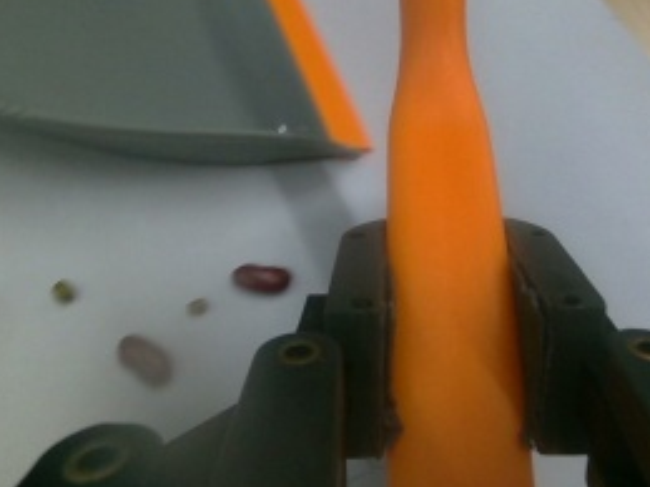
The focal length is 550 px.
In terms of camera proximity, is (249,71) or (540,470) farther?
(249,71)

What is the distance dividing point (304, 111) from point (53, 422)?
118 millimetres

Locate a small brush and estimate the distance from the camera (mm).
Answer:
(442, 187), 87 mm

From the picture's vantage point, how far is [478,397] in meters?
0.076

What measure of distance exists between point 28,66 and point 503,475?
0.192 meters

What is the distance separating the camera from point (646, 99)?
0.231 meters

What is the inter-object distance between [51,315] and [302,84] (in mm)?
109

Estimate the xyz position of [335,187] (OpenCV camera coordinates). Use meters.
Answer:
(0.004, -0.019, 0.183)

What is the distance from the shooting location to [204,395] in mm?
144

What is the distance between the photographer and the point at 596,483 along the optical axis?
0.068 meters

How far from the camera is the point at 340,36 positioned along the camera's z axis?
22.3 cm

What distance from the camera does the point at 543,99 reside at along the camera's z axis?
221 millimetres

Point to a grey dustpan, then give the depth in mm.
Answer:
(91, 48), 198 mm

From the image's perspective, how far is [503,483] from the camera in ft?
0.238

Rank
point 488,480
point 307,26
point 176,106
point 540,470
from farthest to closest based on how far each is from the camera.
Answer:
point 307,26, point 176,106, point 540,470, point 488,480

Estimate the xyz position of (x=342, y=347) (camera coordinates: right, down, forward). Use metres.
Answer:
(0.003, 0.014, 0.075)

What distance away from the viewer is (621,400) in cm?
6.0

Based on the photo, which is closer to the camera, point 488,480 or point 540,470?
point 488,480

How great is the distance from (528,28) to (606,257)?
0.409ft
